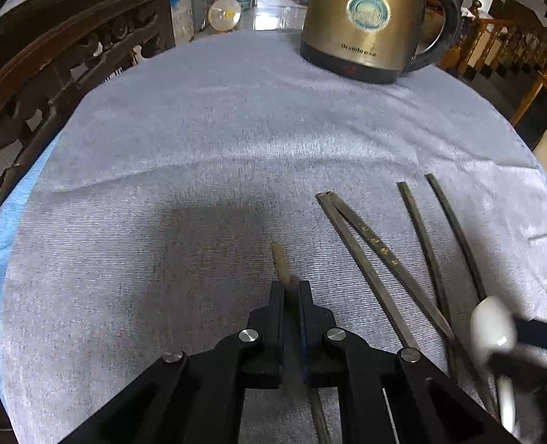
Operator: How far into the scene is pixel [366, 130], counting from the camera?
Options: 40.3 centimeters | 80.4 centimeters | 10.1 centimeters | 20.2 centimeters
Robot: 20.2 centimeters
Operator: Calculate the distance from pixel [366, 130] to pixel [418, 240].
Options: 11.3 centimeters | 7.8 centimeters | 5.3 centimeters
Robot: 11.3 centimeters
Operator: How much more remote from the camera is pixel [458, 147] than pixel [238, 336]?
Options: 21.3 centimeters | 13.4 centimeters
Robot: 13.4 centimeters
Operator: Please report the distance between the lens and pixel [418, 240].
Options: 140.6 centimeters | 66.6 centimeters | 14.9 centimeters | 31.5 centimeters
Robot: 14.9 centimeters
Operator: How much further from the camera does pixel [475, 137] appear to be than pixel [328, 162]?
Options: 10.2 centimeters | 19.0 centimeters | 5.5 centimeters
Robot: 5.5 centimeters
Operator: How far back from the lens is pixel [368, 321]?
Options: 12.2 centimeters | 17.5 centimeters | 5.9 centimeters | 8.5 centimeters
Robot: 12.2 centimeters
